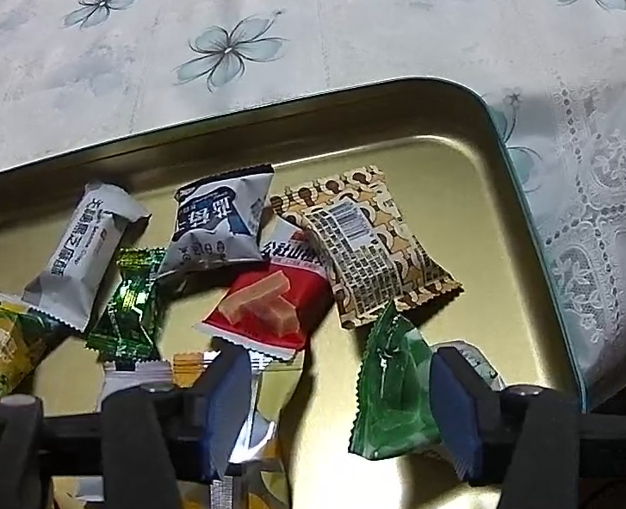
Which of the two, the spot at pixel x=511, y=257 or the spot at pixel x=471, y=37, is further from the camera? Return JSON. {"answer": "spot at pixel x=471, y=37"}
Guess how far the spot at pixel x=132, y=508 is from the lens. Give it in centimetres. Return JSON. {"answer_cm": 6.5}
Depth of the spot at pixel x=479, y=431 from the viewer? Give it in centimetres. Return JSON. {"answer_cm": 9.3}
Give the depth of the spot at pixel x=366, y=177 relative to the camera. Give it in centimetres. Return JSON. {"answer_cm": 28.3}
